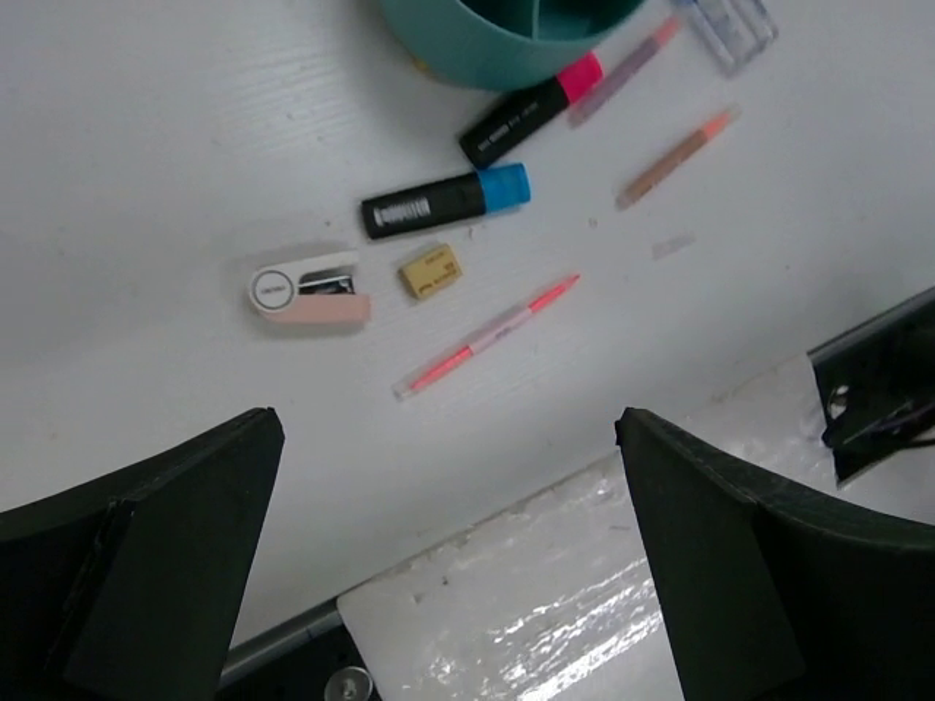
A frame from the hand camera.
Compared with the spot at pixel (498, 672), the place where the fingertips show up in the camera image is higher.
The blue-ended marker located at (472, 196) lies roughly 23 centimetres from the fingertips.
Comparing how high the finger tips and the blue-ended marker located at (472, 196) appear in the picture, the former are lower.
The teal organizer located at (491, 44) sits 21 centimetres from the gripper's fingertips.
